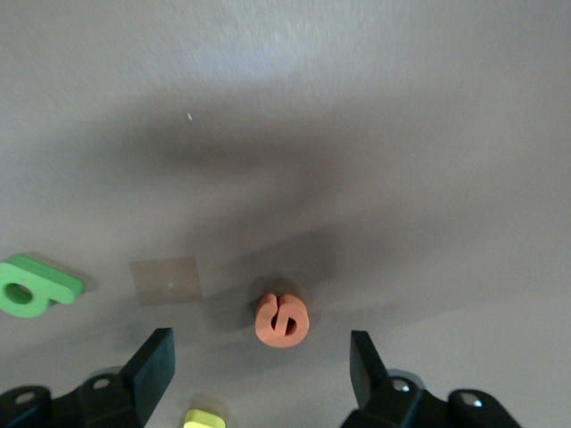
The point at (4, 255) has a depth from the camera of 15 cm.
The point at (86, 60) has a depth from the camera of 13 cm.
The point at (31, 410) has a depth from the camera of 10 cm.
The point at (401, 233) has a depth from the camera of 16 cm.
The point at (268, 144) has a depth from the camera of 14 cm.
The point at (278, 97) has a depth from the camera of 13 cm.
